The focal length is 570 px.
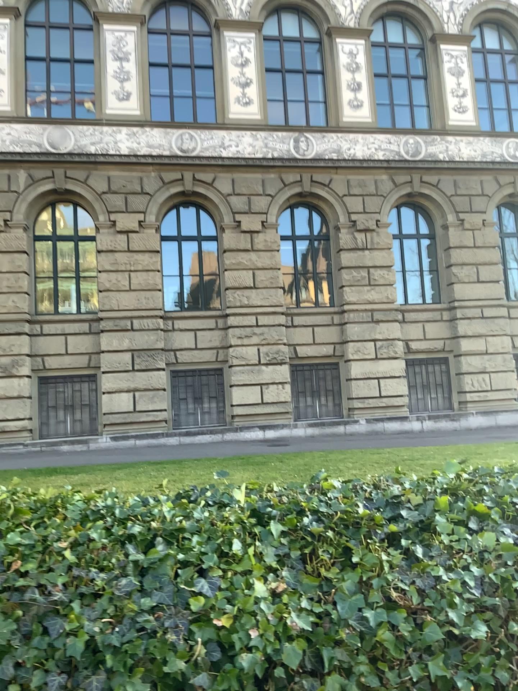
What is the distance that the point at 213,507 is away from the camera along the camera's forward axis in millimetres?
1934

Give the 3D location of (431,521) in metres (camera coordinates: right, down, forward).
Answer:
(0.56, 0.59, 1.84)

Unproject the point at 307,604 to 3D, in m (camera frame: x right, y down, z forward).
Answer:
(0.13, 0.69, 1.48)

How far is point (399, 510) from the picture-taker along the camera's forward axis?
1.92 meters

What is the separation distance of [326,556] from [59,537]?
77cm

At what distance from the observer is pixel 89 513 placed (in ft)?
5.94

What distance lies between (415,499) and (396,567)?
0.39m

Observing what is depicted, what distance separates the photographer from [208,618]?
56.2 inches

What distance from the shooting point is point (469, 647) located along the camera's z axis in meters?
1.46

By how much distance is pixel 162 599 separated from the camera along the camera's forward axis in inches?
56.9

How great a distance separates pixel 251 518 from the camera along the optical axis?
1857 mm

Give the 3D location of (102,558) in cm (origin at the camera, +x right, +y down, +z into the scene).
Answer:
(-43, 60, 157)

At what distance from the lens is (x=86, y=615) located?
1406 millimetres

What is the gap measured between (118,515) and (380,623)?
2.74ft

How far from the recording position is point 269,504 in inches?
77.0
